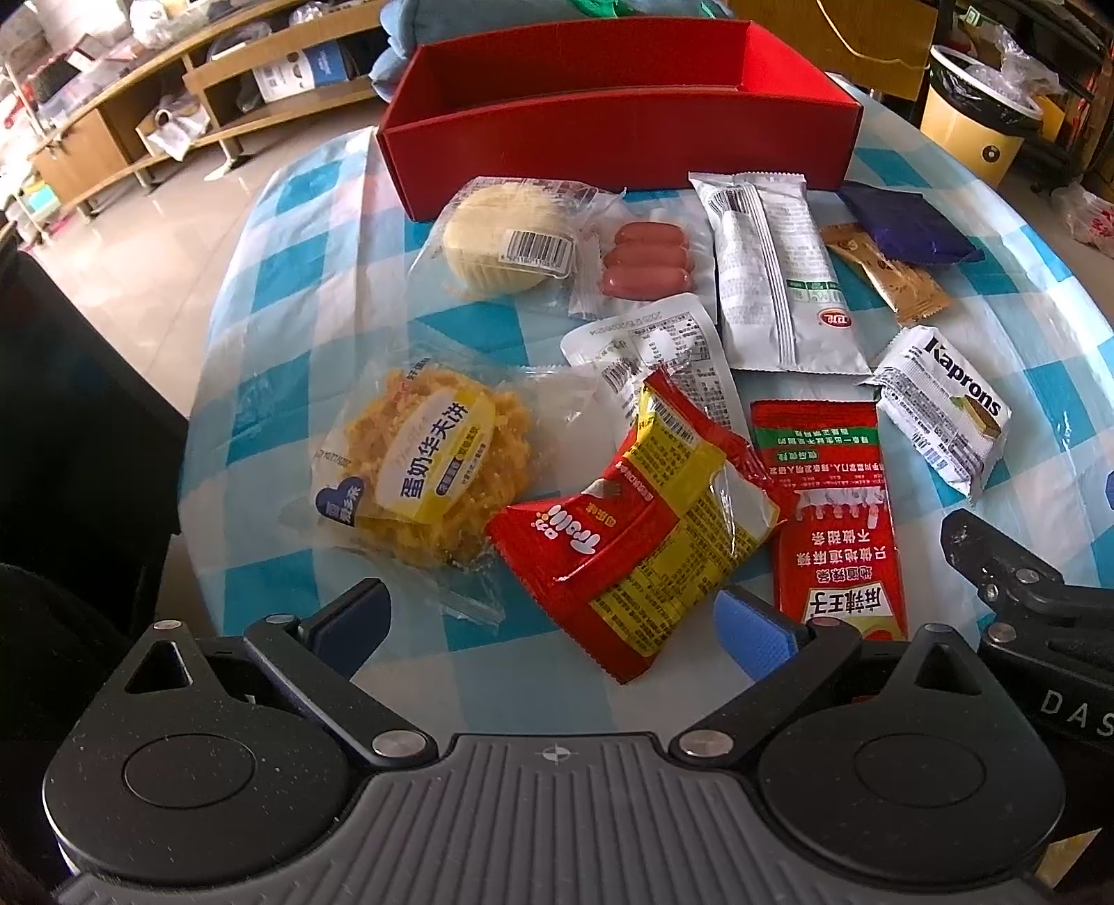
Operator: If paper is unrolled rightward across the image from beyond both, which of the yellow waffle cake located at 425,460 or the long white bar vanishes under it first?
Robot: the yellow waffle cake
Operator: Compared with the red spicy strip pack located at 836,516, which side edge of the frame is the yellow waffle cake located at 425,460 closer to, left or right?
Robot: left
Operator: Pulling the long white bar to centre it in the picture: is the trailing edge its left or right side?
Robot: right
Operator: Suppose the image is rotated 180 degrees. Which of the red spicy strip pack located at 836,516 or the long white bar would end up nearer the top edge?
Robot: the red spicy strip pack
